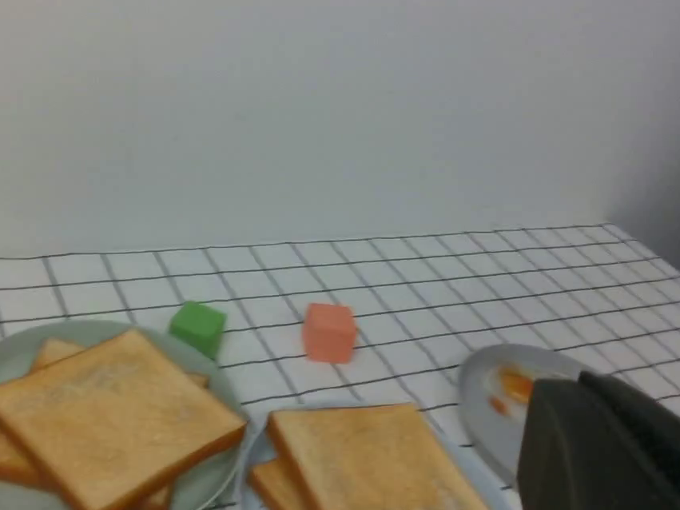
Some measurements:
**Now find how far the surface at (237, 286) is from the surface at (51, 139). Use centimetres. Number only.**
21.5

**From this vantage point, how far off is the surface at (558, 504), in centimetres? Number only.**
9.9

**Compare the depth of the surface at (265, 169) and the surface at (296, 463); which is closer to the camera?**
surface at (296, 463)

